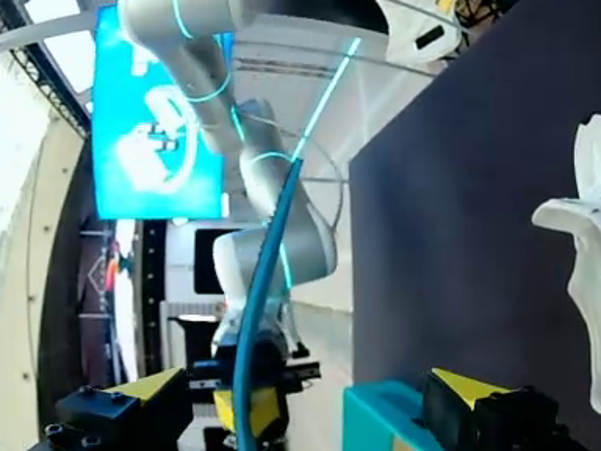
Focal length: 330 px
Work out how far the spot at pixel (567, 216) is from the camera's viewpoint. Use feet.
Close to 0.6 feet.

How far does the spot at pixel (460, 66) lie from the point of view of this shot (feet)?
1.7 feet, roughly.

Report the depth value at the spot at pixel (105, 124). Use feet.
4.2 feet or so.

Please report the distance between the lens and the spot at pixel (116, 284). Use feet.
The spot at pixel (116, 284) sits about 18.3 feet away.

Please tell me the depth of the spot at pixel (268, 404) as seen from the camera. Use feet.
Roughly 0.7 feet.

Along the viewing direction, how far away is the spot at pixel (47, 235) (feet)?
Around 14.7 feet.

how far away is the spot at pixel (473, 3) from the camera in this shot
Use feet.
4.0 feet from the camera.

